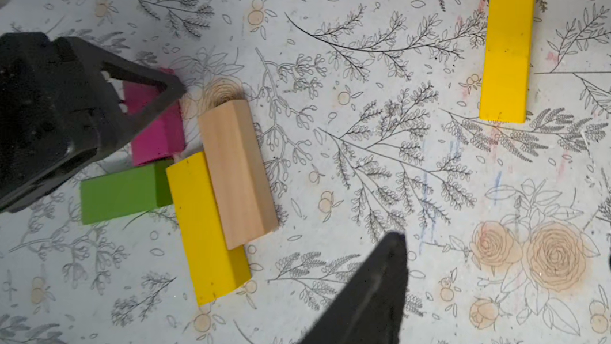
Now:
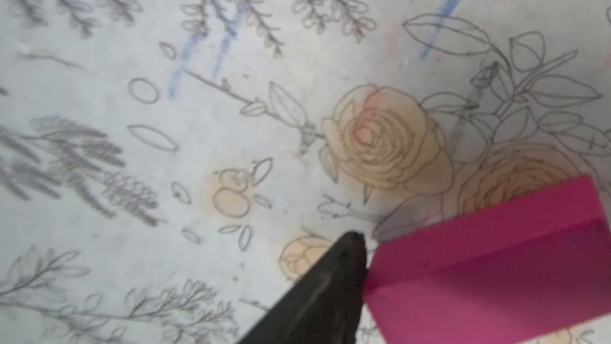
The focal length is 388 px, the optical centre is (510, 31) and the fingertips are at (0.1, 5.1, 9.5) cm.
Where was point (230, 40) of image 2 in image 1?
[434, 224]
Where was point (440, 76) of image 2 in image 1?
[503, 209]
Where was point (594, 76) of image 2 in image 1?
[555, 186]
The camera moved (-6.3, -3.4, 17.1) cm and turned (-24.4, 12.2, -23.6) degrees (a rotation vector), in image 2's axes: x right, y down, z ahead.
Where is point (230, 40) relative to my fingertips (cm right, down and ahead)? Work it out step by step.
Match in image 1: (434, 224)
Lens distortion: small, but non-square pixels can throw off triangulation
Depth ≈ 8.8 cm
Right of the camera = (x − centre x) × depth ÷ focal length = (230 − 510) × 8.8 ÷ 388 = -6.4 cm
Down from the camera = (y − centre y) × depth ÷ focal length = (40 − 31) × 8.8 ÷ 388 = 0.2 cm
Offset = (right, down, depth) − fingertips = (-6.4, 0.2, 8.8) − (0.1, 5.1, 9.5) = (-6.5, -4.9, -0.7) cm
If I closed now, would that point be between the fingertips? no
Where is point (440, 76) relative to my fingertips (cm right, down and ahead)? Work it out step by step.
Match in image 1: (503, 209)
Lens distortion: small, but non-square pixels can throw off triangulation
Depth ≈ 9.3 cm
Right of the camera = (x − centre x) × depth ÷ focal length = (440 − 510) × 9.3 ÷ 388 = -1.7 cm
Down from the camera = (y − centre y) × depth ÷ focal length = (76 − 31) × 9.3 ÷ 388 = 1.1 cm
Offset = (right, down, depth) − fingertips = (-1.7, 1.1, 9.3) − (0.1, 5.1, 9.5) = (-1.8, -4.0, -0.2) cm
If I closed now, would that point be between the fingertips? no
